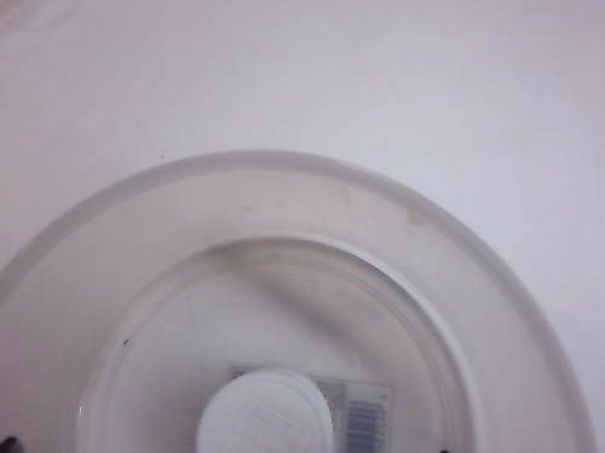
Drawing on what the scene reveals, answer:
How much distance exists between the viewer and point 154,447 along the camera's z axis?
193 mm

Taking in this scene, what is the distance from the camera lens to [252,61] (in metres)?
0.226

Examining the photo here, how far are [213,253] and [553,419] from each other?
132 mm

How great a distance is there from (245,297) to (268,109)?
7.6cm

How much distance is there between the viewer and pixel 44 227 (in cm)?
21.4

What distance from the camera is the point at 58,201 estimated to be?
0.217 m

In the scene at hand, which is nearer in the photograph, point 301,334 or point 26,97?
point 301,334

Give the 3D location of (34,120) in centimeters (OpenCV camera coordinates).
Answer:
(-11.1, -4.4, 22.5)

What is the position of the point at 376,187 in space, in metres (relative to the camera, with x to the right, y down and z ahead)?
(0.028, -0.015, 0.210)

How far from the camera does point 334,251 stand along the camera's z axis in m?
0.206

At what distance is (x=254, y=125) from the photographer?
0.220 m

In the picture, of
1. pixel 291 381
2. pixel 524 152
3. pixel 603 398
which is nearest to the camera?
pixel 291 381

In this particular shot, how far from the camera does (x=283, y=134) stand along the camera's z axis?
0.218 meters

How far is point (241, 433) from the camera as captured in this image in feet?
0.422

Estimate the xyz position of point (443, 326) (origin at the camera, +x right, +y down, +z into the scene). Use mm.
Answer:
(50, 36, 198)

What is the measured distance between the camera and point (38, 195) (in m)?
0.218

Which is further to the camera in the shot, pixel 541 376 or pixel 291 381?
pixel 541 376

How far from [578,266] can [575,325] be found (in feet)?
0.069

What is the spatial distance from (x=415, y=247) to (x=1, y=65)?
18.8cm

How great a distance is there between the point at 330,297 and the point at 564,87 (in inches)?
4.75

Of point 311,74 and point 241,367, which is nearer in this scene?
point 241,367

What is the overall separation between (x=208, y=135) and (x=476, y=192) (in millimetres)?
106

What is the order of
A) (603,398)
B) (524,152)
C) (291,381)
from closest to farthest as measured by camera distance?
(291,381) < (603,398) < (524,152)
